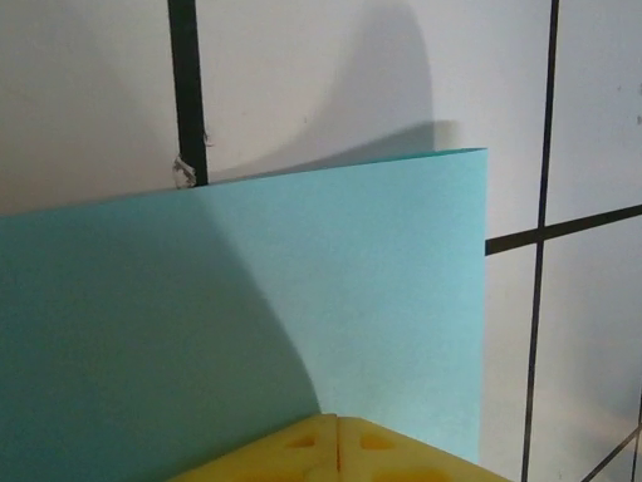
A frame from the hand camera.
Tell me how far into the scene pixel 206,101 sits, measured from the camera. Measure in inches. Approximately 2.8 inches
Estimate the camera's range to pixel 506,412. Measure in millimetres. Approximately 136 millimetres
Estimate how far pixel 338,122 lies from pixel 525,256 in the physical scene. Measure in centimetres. Approximately 7.3 centimetres
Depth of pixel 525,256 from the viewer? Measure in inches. Approximately 5.2 inches
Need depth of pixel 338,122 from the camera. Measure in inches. Approximately 3.4 inches
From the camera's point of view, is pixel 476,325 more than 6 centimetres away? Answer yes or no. Yes
